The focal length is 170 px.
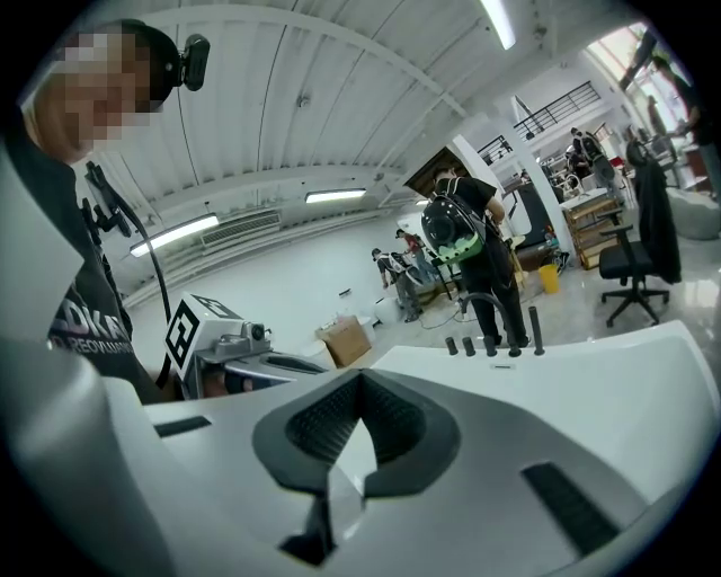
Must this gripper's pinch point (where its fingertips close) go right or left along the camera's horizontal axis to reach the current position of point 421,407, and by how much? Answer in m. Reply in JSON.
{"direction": "right", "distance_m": 0.034}

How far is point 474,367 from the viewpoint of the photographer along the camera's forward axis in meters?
0.584

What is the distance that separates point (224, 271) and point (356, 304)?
231.8 cm

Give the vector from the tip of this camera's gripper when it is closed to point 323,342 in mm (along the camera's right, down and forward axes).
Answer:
(-455, 812, 2315)

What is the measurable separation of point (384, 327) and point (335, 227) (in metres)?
2.189

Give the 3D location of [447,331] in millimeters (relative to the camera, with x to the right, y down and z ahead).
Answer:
(1101, 591, 1891)

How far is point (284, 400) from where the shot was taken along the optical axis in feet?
0.203

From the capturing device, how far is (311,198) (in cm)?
211.6

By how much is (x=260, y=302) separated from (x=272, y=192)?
1600 millimetres

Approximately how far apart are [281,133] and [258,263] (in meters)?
1.945

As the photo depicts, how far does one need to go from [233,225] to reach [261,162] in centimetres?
95.8

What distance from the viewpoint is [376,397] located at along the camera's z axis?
84 millimetres

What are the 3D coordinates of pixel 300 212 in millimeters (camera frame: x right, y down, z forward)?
(-918, -1162, 2688)

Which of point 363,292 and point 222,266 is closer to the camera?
point 222,266

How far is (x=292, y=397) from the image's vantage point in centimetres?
6.6

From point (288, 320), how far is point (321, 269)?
3.469 feet

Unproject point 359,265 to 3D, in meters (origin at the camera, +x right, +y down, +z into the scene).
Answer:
(0.085, -0.348, 3.494)

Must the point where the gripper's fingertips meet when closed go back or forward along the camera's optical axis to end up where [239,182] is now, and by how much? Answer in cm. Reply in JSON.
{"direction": "forward", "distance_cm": 126.4}

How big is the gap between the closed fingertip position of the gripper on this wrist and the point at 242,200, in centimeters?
239.3

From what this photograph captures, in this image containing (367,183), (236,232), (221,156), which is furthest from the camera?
(367,183)

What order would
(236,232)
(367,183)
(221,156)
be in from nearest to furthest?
(221,156)
(236,232)
(367,183)

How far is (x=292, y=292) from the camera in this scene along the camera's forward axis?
2.744 meters

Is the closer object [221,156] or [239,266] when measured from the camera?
[221,156]

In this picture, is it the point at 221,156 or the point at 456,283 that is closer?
the point at 221,156

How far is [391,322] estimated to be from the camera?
10.299 feet

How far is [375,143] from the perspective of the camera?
1.934 metres

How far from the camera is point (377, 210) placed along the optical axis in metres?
3.757
